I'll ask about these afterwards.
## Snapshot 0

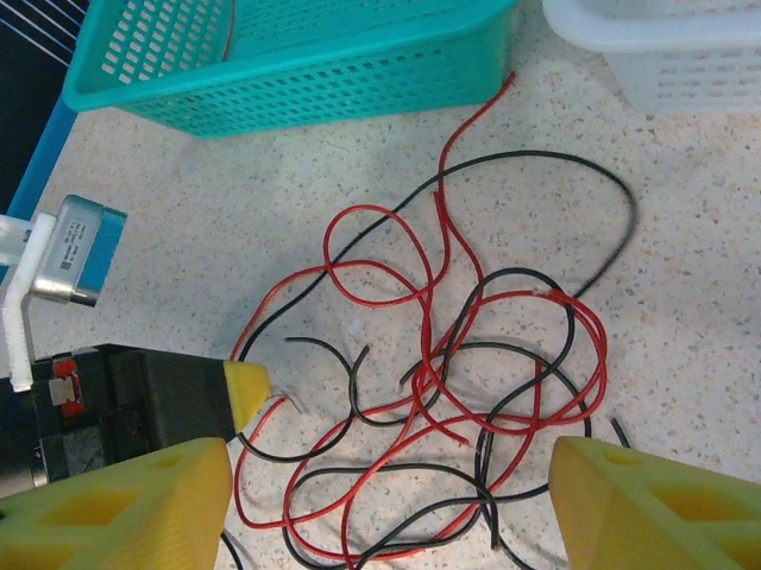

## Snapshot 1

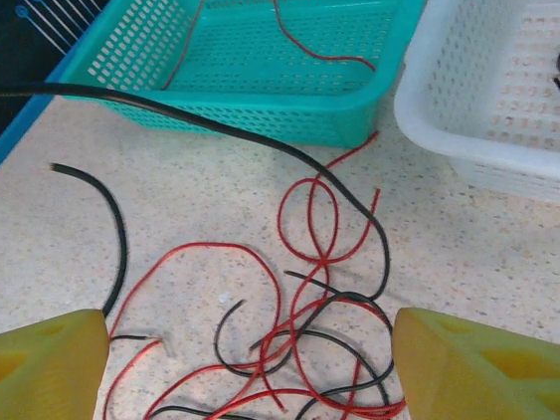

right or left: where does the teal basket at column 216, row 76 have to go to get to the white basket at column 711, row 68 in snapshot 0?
Right

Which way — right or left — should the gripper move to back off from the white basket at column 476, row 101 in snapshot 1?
Left

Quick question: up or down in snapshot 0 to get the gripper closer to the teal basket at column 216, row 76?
Up

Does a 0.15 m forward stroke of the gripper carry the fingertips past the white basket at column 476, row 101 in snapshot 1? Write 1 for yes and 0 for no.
0

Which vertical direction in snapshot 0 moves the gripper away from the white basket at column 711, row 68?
Down

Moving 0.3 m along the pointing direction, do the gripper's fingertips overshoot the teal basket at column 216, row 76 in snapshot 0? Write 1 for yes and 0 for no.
1

